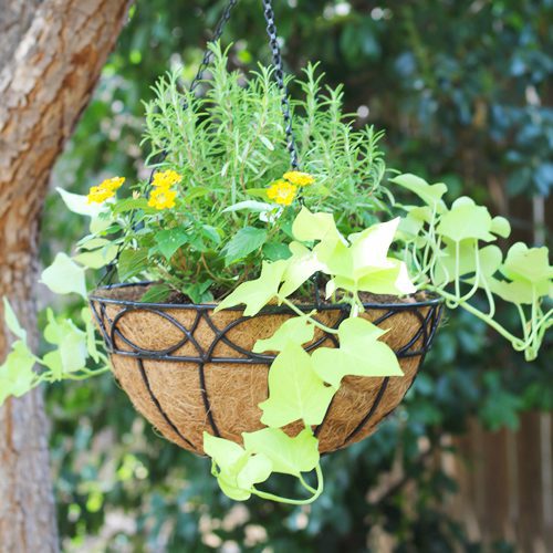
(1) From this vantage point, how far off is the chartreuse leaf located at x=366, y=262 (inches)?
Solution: Depth: 42.3 in.
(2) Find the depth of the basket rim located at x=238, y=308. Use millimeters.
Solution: 1133 mm or so.
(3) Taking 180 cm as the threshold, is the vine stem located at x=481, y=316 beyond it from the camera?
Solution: no
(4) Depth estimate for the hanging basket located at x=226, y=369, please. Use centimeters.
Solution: That's 115.7 cm.
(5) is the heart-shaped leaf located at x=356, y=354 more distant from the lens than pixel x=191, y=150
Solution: no
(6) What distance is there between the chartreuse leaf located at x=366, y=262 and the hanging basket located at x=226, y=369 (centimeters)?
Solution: Straight line: 18.6 cm.
